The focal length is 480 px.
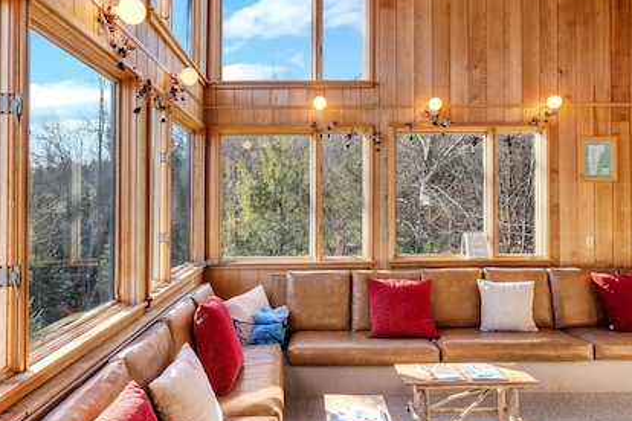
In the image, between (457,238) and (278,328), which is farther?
(457,238)

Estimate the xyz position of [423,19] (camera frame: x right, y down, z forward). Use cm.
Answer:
(105, -188, 475)

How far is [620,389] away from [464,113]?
8.82ft

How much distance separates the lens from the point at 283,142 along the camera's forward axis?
15.9 ft

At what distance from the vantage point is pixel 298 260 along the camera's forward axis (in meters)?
4.82

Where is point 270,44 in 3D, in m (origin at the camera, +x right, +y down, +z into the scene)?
(-0.46, -1.66, 4.82)

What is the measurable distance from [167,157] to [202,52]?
1581 mm

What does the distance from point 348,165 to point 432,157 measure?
0.85 meters

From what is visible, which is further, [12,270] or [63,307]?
[63,307]

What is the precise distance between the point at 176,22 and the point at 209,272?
2.27 metres

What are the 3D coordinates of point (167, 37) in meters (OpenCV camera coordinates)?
(-1.03, -1.20, 3.30)

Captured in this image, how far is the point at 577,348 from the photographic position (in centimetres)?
376

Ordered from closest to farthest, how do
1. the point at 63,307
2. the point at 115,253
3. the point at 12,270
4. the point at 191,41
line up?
the point at 12,270
the point at 63,307
the point at 115,253
the point at 191,41

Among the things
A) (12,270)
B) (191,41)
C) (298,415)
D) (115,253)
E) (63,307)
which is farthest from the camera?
(191,41)

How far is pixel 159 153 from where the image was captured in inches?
132

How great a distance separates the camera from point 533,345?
3.74 m

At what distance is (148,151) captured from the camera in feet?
9.61

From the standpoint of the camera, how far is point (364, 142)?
15.8 ft

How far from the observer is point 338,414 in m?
2.40

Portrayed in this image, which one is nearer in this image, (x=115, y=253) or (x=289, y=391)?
(x=115, y=253)

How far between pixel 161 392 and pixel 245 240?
2.94 m

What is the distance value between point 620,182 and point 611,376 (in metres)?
2.00

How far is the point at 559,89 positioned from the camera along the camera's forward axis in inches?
190
